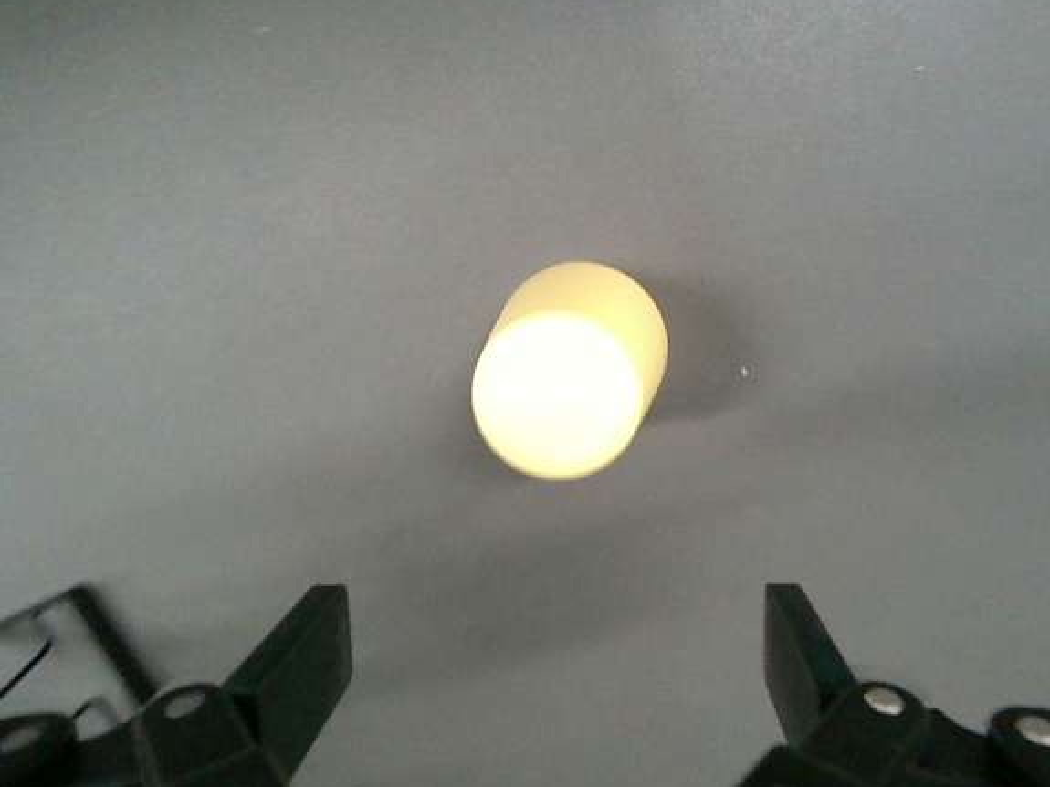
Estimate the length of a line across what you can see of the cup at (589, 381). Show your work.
True span: about 5.8 cm
Edges: (491, 332), (646, 410)
Span in the image = sqrt((646 - 491)^2 + (410 - 332)^2) = 174 px
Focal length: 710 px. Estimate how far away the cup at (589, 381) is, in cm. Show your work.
Distance from the camera = focal length * true span / span in the image = 710 * 5.8 / 174 = 23.7 cm
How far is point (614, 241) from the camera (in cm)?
30.3
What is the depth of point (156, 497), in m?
0.341
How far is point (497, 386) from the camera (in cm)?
23.0
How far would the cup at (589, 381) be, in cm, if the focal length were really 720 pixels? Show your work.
Distance from the camera = focal length * true span / span in the image = 720 * 5.8 / 174 = 24.0 cm
